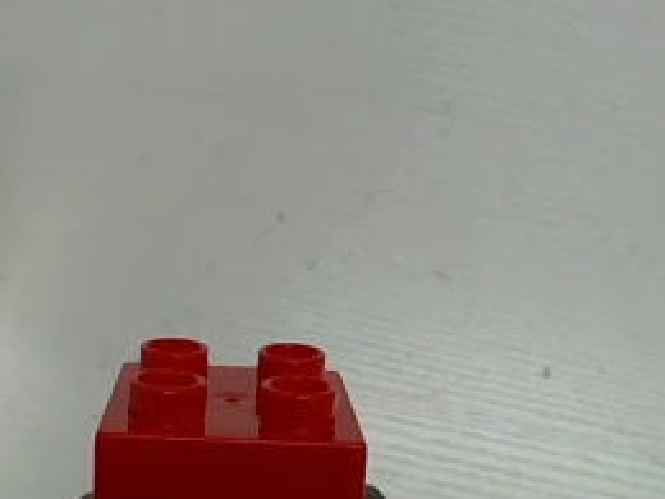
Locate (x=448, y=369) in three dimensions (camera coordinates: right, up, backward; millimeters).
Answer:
(38, -40, -332)

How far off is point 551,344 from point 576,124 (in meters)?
0.078

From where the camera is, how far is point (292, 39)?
36.3 centimetres

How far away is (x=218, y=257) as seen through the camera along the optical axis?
1.113ft

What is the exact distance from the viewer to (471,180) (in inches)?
13.85

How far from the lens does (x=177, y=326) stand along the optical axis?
332 mm

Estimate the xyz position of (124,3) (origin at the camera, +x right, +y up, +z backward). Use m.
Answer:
(-0.074, 0.085, -0.364)

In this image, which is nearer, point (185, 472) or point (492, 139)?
point (185, 472)

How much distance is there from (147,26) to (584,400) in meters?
0.196

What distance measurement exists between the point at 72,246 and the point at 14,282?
2.3 cm

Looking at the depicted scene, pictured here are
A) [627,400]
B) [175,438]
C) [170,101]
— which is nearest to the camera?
[175,438]

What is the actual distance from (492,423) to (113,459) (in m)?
0.228

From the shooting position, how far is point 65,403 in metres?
0.322

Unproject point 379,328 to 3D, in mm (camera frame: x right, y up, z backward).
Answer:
(15, -27, -335)

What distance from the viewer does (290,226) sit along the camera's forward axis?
0.344 meters

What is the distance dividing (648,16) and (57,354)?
23.5 cm

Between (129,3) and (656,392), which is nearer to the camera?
(656,392)

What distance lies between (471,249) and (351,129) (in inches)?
2.29

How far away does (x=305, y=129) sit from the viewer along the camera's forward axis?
13.93 inches

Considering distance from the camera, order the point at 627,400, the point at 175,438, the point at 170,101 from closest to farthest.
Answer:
the point at 175,438, the point at 627,400, the point at 170,101

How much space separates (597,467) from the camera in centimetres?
32.6

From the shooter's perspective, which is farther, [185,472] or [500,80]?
[500,80]

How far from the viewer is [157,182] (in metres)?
0.346
